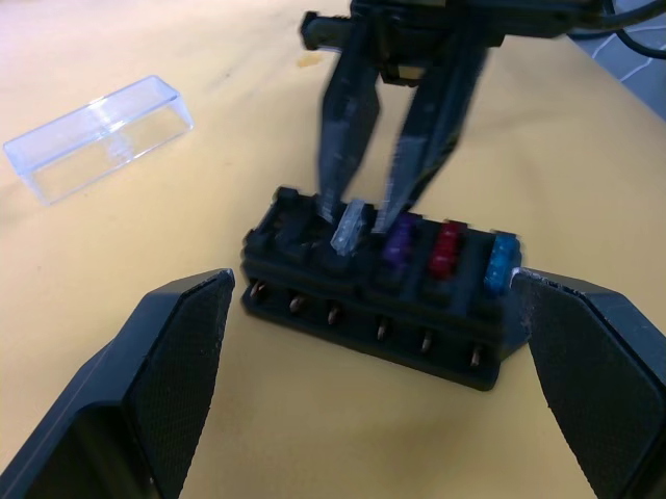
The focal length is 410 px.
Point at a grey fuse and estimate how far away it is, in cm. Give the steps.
Location: (349, 228)
Edges: (338, 254), (363, 201)
Span in the image = sqrt((363 - 338)**2 + (254 - 201)**2) = 59 px
Physical span ~ 2.0 cm
Depth = focal length * physical span / span in the image = 410 * 2.0 / 59 = 13.9 cm
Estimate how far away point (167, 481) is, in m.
0.067
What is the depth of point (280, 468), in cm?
11.4
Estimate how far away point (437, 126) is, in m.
0.118
